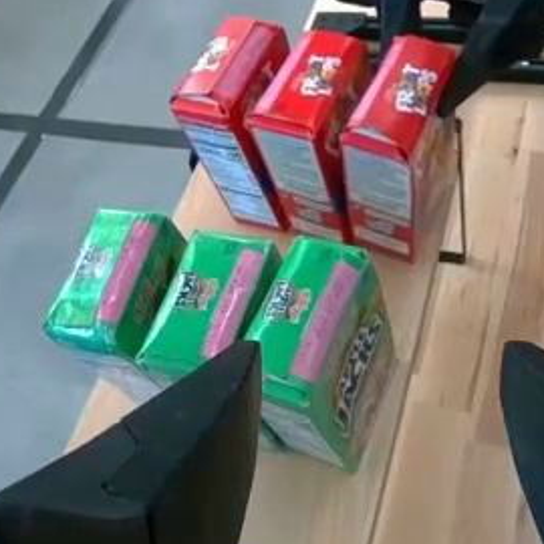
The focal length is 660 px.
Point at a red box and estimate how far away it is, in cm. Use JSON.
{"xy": [230, 75], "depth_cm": 36.6}
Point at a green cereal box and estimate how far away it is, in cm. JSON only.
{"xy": [319, 327], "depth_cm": 27.2}
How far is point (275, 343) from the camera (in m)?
0.270
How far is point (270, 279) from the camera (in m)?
0.301
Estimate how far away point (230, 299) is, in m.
0.290
